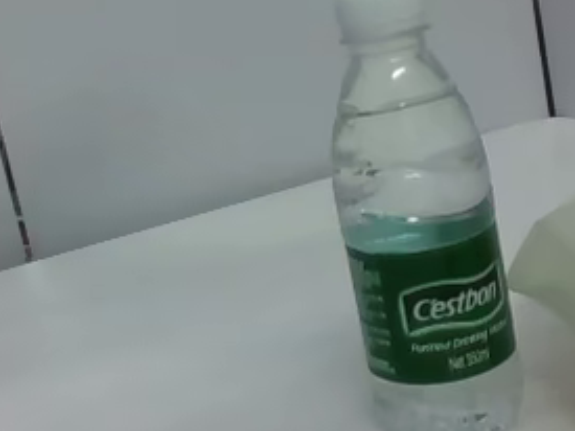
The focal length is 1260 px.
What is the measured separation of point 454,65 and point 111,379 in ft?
1.387

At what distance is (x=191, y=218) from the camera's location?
0.888 meters

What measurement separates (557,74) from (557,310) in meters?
0.485

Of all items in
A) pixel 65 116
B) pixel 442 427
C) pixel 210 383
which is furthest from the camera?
pixel 65 116

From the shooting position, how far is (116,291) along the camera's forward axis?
76.3 cm

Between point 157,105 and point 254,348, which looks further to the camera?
point 157,105

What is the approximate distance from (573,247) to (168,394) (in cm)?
19.8

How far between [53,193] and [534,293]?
461 millimetres

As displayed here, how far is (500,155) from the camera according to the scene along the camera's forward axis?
0.889m

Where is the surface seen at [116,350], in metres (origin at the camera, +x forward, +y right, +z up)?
(0.669, -0.090, -0.071)

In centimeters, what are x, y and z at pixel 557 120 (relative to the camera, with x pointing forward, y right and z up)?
(95.5, 20.2, 7.2)

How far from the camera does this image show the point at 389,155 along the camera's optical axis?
0.469 metres

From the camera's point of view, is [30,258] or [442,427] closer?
[442,427]

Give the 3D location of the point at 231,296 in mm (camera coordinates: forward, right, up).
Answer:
(716, -32, -45)

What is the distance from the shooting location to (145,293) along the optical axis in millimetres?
748

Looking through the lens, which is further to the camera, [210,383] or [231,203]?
[231,203]

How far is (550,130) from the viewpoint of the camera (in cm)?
93.2

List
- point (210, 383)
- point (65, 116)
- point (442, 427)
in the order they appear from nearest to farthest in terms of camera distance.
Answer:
point (442, 427) → point (210, 383) → point (65, 116)

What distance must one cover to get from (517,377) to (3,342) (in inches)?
12.89

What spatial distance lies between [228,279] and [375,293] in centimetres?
27.2

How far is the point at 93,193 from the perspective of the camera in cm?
88.7

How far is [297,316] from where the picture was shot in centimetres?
66.4

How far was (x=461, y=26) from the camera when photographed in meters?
0.936
